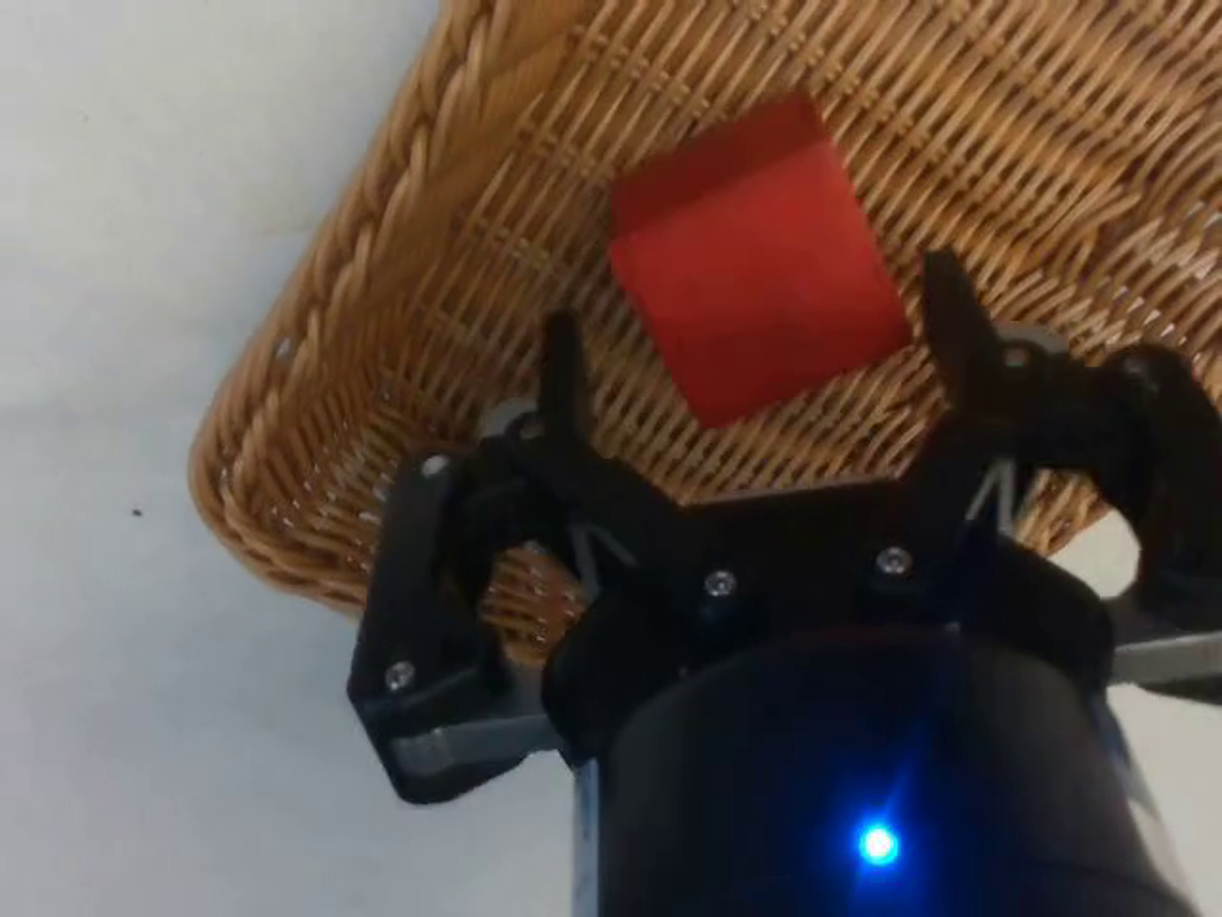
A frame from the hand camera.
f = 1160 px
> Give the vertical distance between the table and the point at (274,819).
0.0cm
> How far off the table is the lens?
28.1cm
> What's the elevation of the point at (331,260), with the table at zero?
6.6cm
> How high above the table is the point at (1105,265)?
2.5cm
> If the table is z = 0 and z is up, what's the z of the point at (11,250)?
0.0cm
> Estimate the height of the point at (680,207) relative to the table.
7.9cm
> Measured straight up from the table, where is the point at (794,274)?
8.3cm
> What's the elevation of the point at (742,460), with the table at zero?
1.8cm
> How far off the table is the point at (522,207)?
1.7cm
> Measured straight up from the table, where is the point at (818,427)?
1.8cm
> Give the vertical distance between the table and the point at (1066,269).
2.0cm
